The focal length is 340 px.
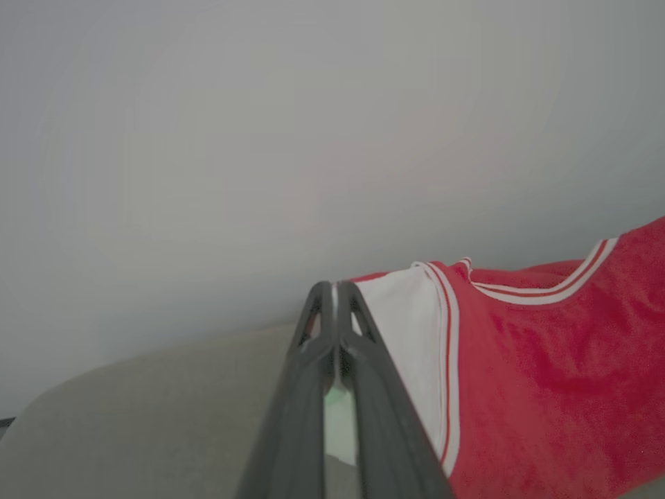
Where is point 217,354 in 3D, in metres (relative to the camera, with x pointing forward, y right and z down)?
(0.351, -0.117, 0.107)

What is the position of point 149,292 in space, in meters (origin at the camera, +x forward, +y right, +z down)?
(0.414, -0.221, 0.052)

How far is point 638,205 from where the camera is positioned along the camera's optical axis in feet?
1.40

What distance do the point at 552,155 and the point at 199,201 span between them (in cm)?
40.9

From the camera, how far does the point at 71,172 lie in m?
0.33

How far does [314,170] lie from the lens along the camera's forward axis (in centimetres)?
36.7

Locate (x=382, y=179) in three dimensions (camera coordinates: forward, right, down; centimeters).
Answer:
(38.3, 5.6, -7.9)

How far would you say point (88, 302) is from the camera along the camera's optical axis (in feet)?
1.37

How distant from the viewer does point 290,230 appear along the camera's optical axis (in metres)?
0.40

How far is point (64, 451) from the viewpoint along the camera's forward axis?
0.28 meters

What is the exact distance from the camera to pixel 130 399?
31.5 cm

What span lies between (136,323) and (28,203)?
183mm

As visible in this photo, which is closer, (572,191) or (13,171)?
(13,171)

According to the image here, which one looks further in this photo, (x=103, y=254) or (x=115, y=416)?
(x=103, y=254)

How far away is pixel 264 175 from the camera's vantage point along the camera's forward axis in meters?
0.36

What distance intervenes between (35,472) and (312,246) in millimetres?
320

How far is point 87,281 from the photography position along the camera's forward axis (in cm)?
39.9

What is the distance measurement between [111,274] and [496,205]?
46.7cm

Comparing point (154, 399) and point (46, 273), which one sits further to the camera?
point (46, 273)

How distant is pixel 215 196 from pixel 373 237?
18.7cm

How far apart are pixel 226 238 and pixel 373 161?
0.615 feet
